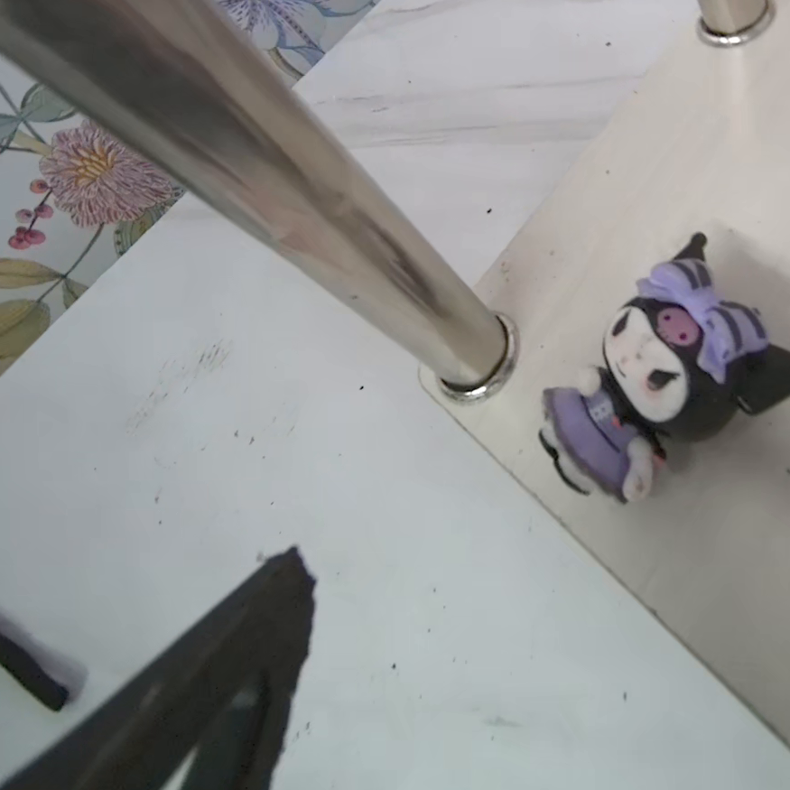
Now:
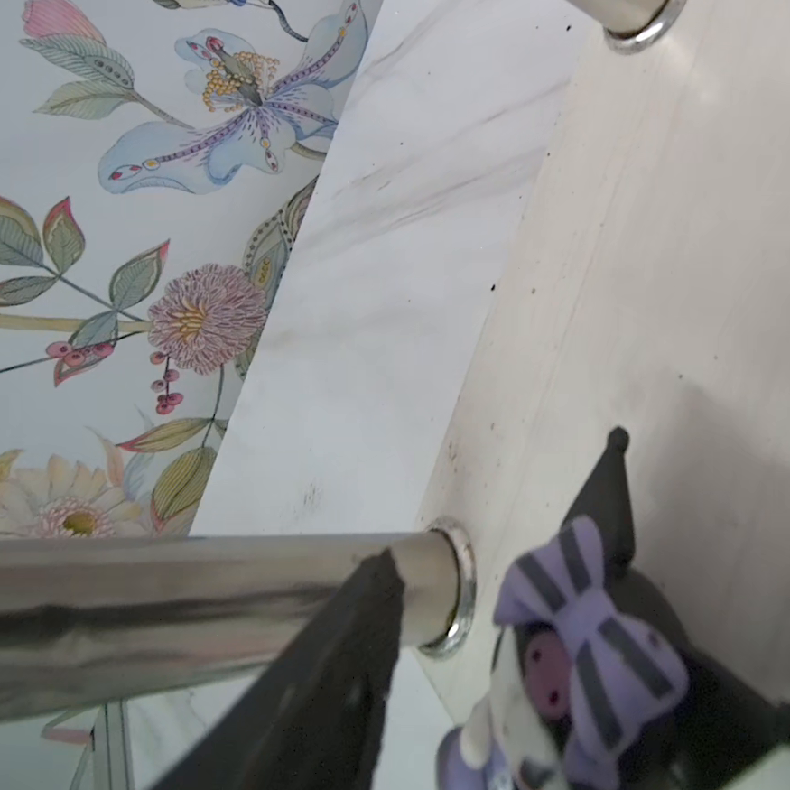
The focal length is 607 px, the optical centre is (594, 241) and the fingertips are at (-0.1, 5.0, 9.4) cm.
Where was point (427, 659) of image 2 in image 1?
[451, 402]
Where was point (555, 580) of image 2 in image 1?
[674, 278]
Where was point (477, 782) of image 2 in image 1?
[581, 409]
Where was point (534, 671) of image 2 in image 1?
[665, 325]
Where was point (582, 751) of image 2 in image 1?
[712, 356]
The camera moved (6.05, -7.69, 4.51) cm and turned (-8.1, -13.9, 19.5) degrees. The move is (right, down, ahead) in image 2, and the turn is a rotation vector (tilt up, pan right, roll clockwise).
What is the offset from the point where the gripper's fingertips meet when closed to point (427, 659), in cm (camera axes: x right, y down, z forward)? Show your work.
Same point in image 1: (451, 402)
Lens distortion: small
With the camera's turn undone = (451, 402) rotated by (8.1, 13.9, -19.5) degrees = (645, 324)
Shift in y = 324 - 659 = -335 px
Pixels from centre = 324 - 241 = 83 px
Depth = (focal length × move down - pixels from centre × move ahead) / shift = (607 × (-7.69) - 83 × 4.51) / (-335) = (-4667.83 - 374.33) / (-335) = -5042.16 / (-335) = 15.1 cm
Right of the camera ≈ -4.1 cm
Down from the camera ≈ 9.8 cm
Offset = (right, down, depth) - fingertips = (-4.1, 9.8, 15.1) - (-0.1, 5.0, 9.4) = (-4.0, 4.8, 5.7) cm
Between the fingers? no
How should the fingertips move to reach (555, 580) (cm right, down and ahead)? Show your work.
Same point in image 1: (674, 278)
Lens distortion: small
With the camera's turn undone = (674, 278) rotated by (8.1, 13.9, -19.5) degrees = (823, 136)
Shift in y = 136 - 580 = -444 px
Pixels from centre = 136 - 241 = -105 px
Depth = (focal length × move down - pixels from centre × move ahead) / shift = (607 × (-7.69) - (-105) × 4.51) / (-444) = (-4667.83 - (-473.55)) / (-444) = -4194.28 / (-444) = 9.4 cm
Right of the camera ≈ -0.6 cm
Down from the camera ≈ 5.0 cm
Offset = (right, down, depth) - fingertips = (-0.6, 5.0, 9.4) - (-0.1, 5.0, 9.4) = (-0.5, 0.0, 0.0) cm
Between the fingers? yes
